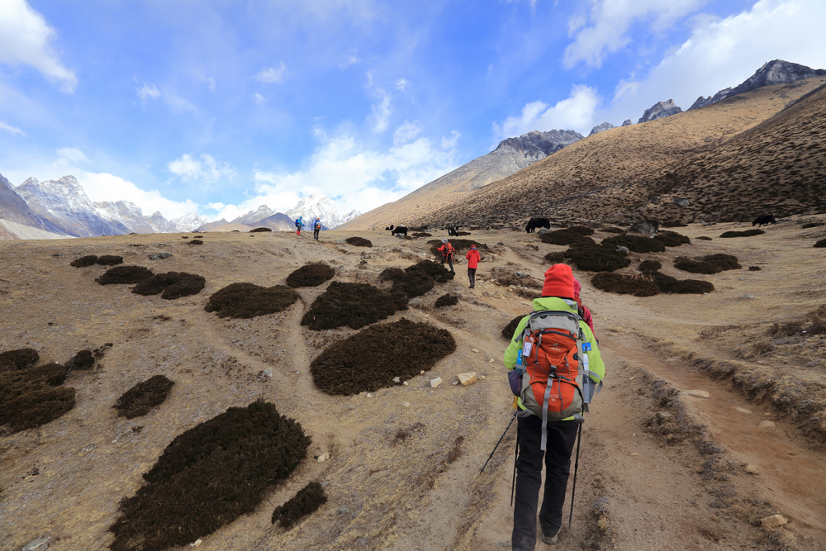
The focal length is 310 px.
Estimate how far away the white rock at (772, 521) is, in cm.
325.4
